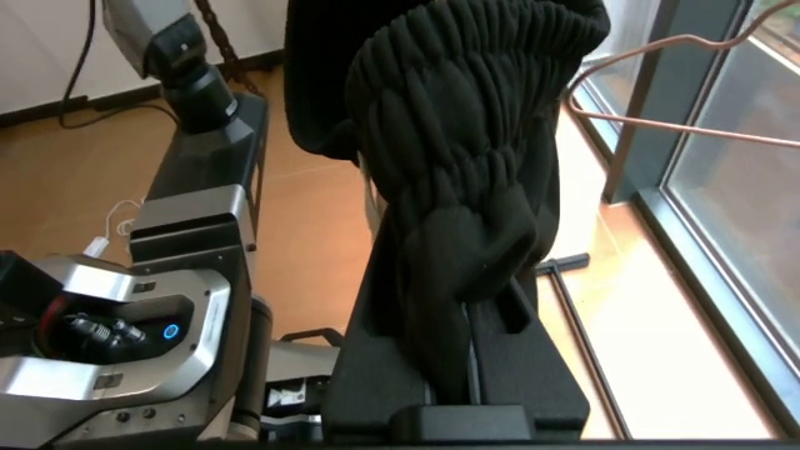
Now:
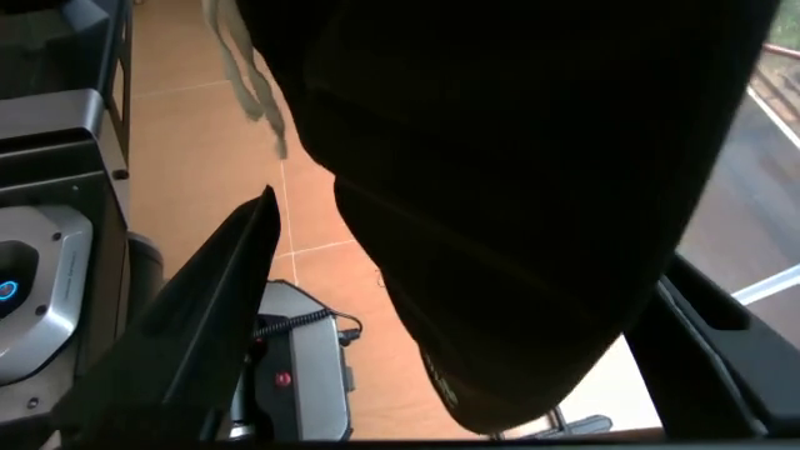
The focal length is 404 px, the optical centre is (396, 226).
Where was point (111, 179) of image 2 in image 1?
[245, 251]
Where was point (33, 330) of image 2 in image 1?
[187, 362]
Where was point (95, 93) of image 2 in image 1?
[240, 187]
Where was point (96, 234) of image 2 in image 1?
[232, 292]
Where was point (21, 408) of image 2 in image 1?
[173, 421]
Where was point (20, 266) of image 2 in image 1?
[182, 314]
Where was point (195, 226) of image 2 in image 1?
[296, 292]
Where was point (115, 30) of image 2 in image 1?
[256, 141]
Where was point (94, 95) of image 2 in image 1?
[239, 189]
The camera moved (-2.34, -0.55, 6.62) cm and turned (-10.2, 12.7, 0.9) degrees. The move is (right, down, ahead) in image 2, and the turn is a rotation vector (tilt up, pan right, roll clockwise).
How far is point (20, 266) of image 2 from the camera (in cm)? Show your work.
In image 1: (182, 314)
Lens distortion: small
With the camera's turn undone = (182, 314) rotated by (10.2, -12.7, -0.9) degrees = (59, 253)
Shift in x = 59 − 20 = 39 px
Pixels from centre = 59 − 396 = -337 px
Depth = (focal length × move right − pixels from centre × move ahead) ÷ shift = (404 × (-2.34) − (-337) × 6.62) ÷ 39 = (-945.36 − (-2230.94)) ÷ 39 = 1285.58 ÷ 39 = 33.0 cm
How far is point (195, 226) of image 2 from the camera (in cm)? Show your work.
In image 1: (296, 292)
Lens distortion: small
With the camera's turn undone = (296, 292) rotated by (10.2, -12.7, -0.9) degrees = (196, 224)
Shift in y = 224 − 226 = -2 px, too small to triangulate
Depth ≈ 128.4 cm
